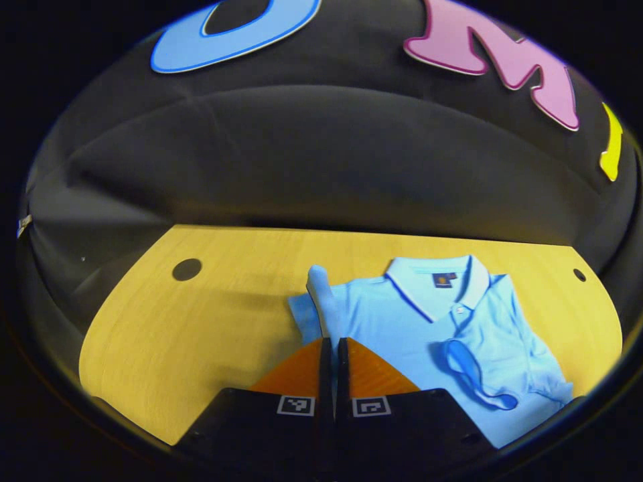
Input: dist the point at (189, 370) to the point at (398, 245)?
Options: 902mm | 372mm | 580mm | 239mm
Output: 372mm
Input: Estimate depth: the point at (459, 258).
Options: 140mm | 1399mm | 302mm | 650mm
Output: 302mm
Input: Estimate the distance from the camera to the point at (189, 370).
Options: 90mm | 160mm
Output: 160mm
Input: which of the point at (378, 142) and the point at (395, 285) does the camera see from farther away
Options: the point at (378, 142) | the point at (395, 285)
Output: the point at (395, 285)
Input: Depth comparison between the point at (467, 175) and the point at (398, 245): which is farther?
Options: the point at (398, 245) | the point at (467, 175)
Output: the point at (398, 245)
Input: please estimate depth for the point at (361, 242)
Options: 362mm | 174mm | 251mm
Output: 362mm
